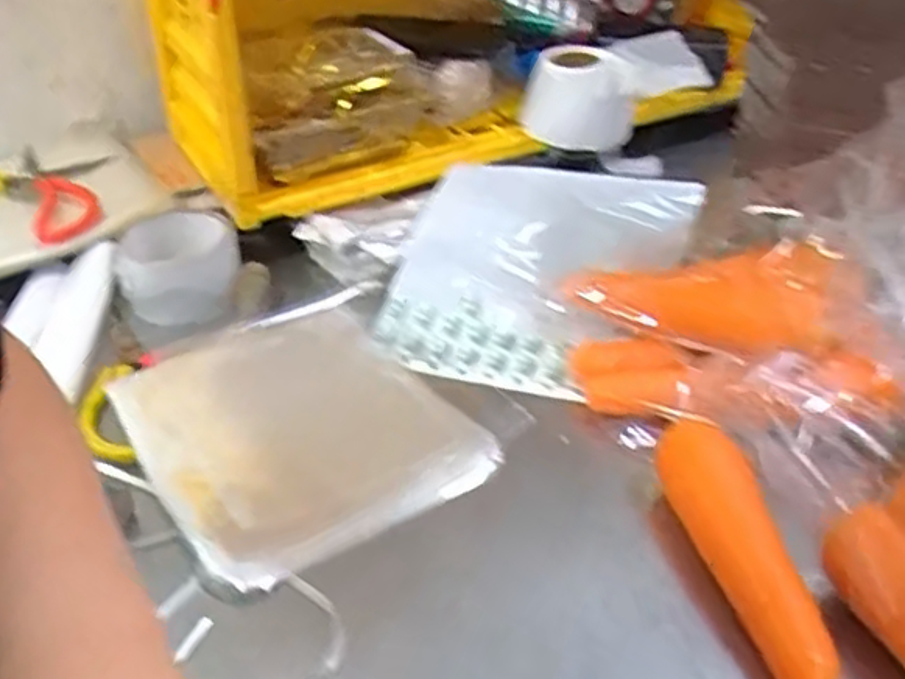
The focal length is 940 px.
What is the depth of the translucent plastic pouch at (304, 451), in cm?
63.3
